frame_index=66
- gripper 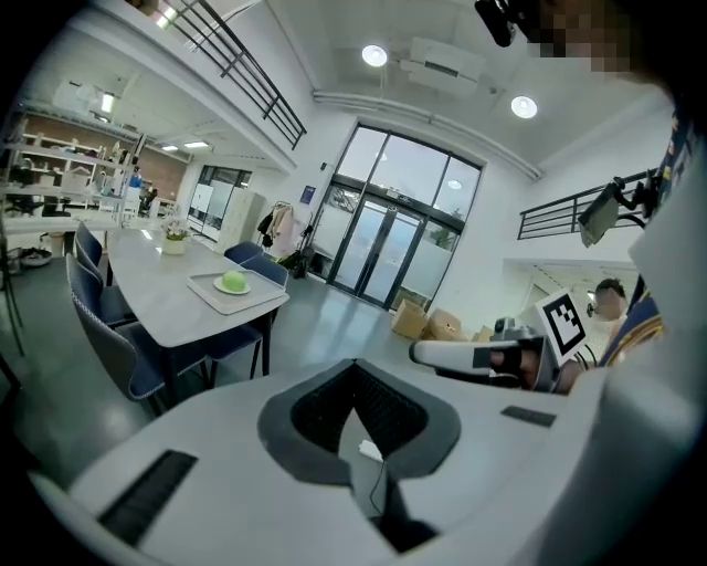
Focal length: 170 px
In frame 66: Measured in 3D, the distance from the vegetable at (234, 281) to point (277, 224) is 11.2 feet.
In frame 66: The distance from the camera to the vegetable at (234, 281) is 1.9 feet.
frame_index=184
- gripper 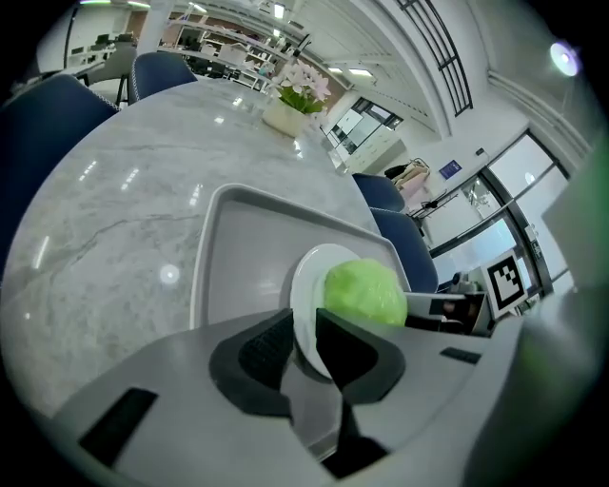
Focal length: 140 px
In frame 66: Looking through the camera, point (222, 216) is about 14.2 feet away.
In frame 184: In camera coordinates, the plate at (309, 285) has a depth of 0.5 feet.
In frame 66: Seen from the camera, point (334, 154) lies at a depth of 12.2 feet.
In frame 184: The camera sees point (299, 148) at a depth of 1.2 feet.
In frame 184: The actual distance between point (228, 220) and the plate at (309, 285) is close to 0.3 feet.
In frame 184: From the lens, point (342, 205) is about 1.1 feet away.
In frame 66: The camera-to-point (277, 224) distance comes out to 11.5 feet.
